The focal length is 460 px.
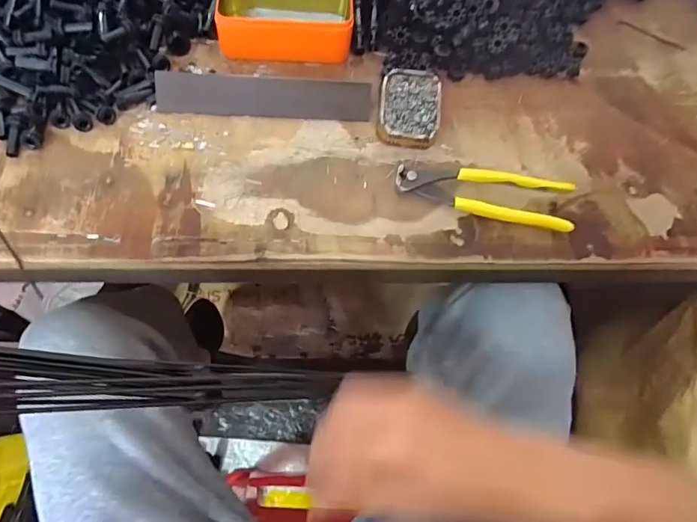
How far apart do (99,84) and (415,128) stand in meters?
0.322

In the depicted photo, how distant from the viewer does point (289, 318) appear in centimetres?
112.2

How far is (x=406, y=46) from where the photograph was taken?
50.4 cm

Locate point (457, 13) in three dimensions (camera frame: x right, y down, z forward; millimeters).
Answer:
(116, -264, 496)

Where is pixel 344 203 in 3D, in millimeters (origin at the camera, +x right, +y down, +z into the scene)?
(-4, -55, 439)

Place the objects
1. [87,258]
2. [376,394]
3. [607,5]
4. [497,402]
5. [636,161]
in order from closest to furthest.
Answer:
[376,394] < [87,258] < [497,402] < [636,161] < [607,5]

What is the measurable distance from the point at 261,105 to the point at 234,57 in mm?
74

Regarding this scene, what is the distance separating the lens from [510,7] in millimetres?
510

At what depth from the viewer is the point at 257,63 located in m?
0.500

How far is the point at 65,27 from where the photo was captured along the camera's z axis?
17.37 inches

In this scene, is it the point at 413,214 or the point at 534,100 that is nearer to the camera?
the point at 413,214

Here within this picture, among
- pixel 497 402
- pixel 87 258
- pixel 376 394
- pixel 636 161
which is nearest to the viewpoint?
pixel 376 394

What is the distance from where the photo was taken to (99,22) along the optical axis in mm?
464

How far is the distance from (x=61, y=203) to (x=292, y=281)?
0.762m

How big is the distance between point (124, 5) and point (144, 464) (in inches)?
18.22

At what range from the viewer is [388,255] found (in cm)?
42.2

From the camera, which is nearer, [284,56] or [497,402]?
[497,402]

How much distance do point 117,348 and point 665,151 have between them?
0.588m

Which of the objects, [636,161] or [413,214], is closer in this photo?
[413,214]

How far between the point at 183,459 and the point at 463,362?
11.52 inches

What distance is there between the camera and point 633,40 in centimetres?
56.5

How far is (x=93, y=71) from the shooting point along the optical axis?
442 mm

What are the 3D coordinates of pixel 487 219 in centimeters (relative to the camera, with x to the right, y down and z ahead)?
(13.2, -4.0, 44.4)
